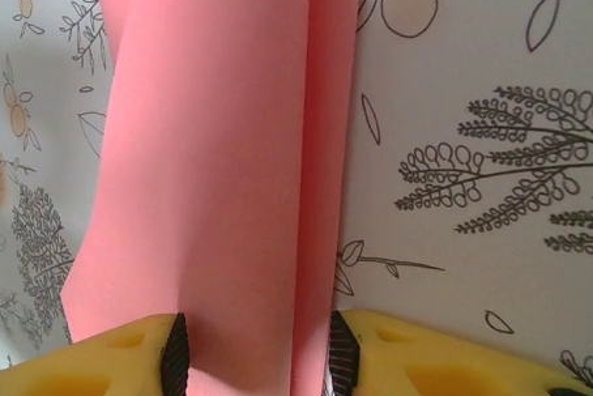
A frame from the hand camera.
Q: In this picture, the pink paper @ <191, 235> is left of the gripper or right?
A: left
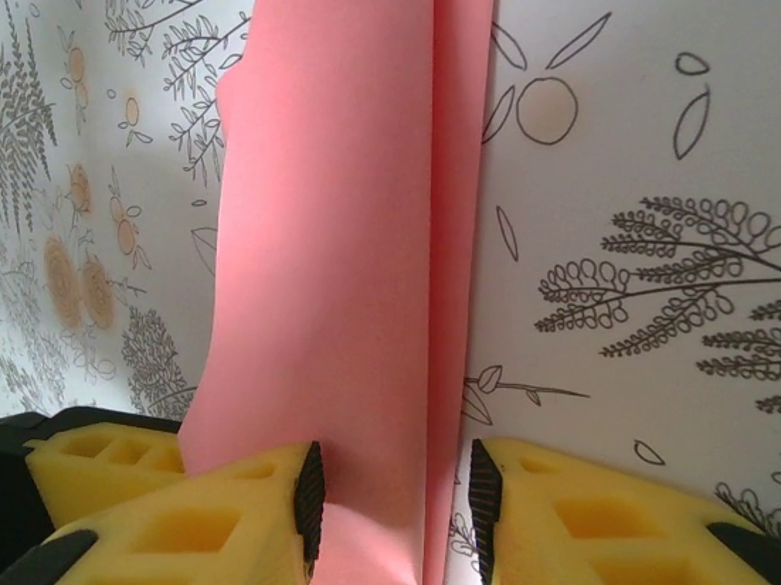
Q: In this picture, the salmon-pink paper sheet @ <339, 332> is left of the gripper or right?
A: left
